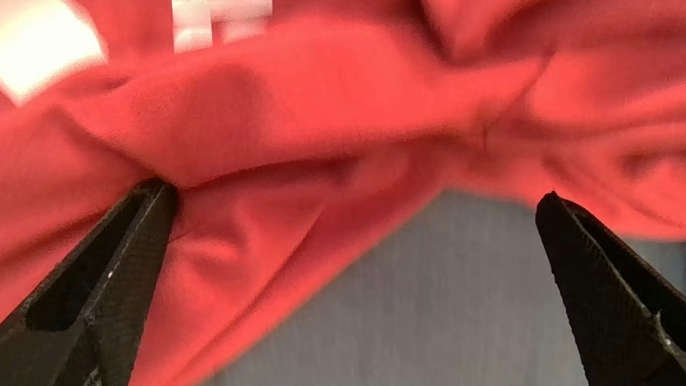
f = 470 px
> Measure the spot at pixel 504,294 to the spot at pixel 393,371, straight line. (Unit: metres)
0.047
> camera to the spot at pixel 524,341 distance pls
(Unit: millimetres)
169
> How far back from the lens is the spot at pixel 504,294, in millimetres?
165
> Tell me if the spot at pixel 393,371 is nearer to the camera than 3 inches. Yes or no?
No.
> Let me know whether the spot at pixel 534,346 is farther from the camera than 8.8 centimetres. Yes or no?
Yes.
